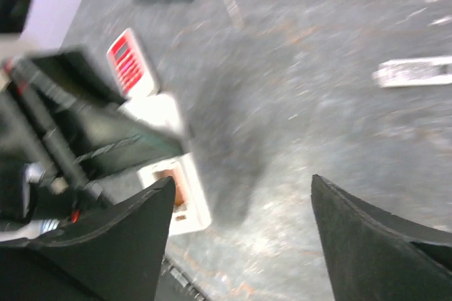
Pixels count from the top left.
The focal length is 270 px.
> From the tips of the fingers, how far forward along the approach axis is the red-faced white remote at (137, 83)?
23.8 centimeters.
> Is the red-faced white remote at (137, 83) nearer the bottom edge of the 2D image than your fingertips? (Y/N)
N.
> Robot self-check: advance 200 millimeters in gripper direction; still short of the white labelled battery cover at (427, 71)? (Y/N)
N.
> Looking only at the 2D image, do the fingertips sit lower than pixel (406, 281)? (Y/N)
N.
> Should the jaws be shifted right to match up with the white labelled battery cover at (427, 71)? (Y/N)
Y.
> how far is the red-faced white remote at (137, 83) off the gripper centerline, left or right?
Left: 15.1 centimeters.
